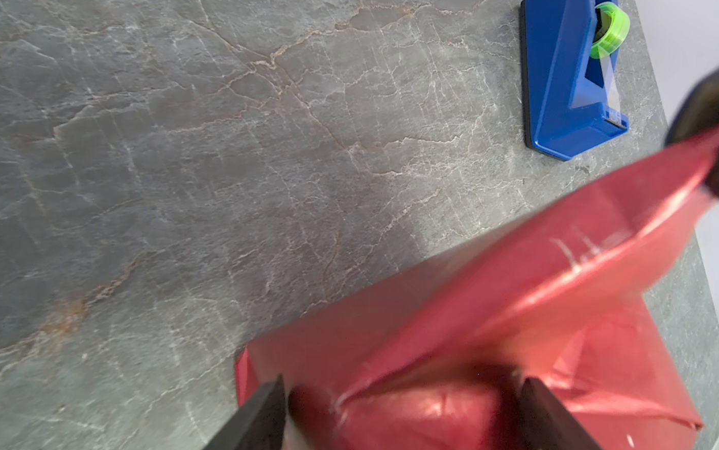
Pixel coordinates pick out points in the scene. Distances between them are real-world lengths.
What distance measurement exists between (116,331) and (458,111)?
0.253 m

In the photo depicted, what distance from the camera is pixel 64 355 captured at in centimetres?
15.6

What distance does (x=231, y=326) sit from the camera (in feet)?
0.603

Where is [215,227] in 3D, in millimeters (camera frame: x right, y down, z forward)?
(-72, 1, 186)

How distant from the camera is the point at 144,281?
17.1 cm

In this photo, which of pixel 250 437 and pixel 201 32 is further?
pixel 201 32

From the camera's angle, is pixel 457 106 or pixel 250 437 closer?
pixel 250 437

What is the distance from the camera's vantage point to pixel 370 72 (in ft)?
0.783

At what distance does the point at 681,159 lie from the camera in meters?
0.054

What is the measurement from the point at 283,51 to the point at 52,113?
114 mm

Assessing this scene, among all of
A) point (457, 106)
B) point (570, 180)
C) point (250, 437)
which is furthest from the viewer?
point (570, 180)

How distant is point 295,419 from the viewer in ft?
0.294

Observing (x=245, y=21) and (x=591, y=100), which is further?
(x=591, y=100)

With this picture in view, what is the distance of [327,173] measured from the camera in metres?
0.216

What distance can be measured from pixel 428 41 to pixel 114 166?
225mm

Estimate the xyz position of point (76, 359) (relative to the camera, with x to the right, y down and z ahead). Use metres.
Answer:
(-0.116, 0.051, 0.158)

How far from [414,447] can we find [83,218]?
16.6 centimetres

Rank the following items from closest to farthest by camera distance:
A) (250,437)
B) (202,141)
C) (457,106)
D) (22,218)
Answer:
(250,437) → (22,218) → (202,141) → (457,106)

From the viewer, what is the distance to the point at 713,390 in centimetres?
42.4

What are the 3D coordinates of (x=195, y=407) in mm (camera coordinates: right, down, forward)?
(-75, 79, 174)

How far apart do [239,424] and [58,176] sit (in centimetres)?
14.4

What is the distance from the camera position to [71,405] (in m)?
0.156

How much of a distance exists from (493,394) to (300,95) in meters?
0.186
